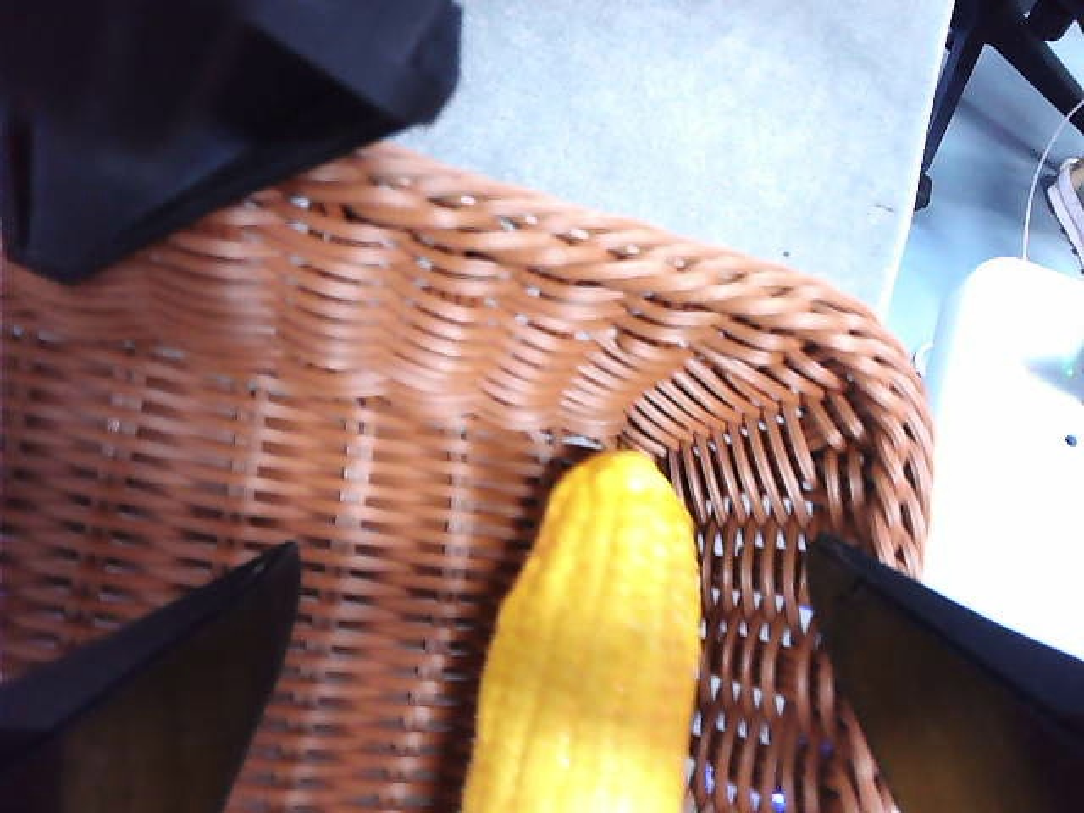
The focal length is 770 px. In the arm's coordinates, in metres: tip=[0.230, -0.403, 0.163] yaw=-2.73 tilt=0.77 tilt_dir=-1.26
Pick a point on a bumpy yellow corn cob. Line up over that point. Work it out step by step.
Bumpy yellow corn cob: pixel (591, 651)
Where the gripper would land: (538, 598)
Error right in the picture ≈ 0.011 m
Error up in the picture ≈ -0.010 m
Picture right, in the arm's axes = (cos(yaw), sin(yaw)) = (cos(-2.73), sin(-2.73)) = (-0.916, -0.400)
Picture up, in the arm's axes = (-sin(yaw), cos(yaw)) = (0.400, -0.916)
Move = error right × picture right + error up × picture up = 0.011 × (-0.916, -0.400) + (-0.010) × (0.400, -0.916) = (-0.014, 0.005) m
New position = tip + move = (0.230, -0.403) + (-0.014, 0.005) = (0.216, -0.398) m
Distance to move = √((-0.014)² + 0.005²) = 0.015 m
Already lined up (within 0.02 m)? 0.015 < 0.02, so yes
